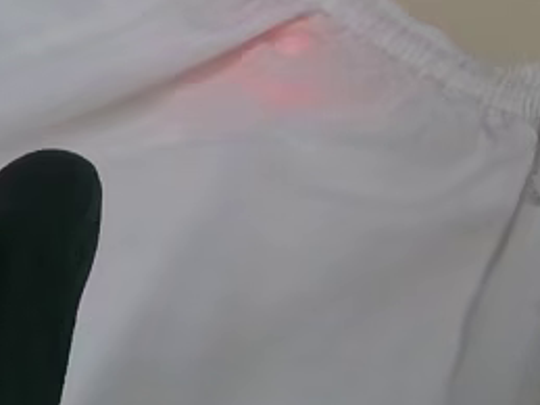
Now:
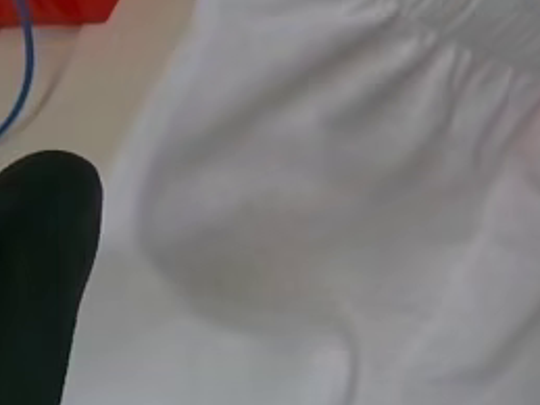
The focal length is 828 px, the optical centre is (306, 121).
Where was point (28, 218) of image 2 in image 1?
on the gripper
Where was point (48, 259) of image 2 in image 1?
on the gripper
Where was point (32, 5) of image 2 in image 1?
out of view
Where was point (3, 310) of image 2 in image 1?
on the gripper
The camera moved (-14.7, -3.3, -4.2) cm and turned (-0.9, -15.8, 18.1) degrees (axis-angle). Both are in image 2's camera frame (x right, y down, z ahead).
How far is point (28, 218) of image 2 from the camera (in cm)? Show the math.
In image 1: it moves with the camera, so can't triangulate
Depth by eye ≈ 8.1 cm
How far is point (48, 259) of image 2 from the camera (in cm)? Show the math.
In image 1: it moves with the camera, so can't triangulate
Depth by eye ≈ 8.4 cm
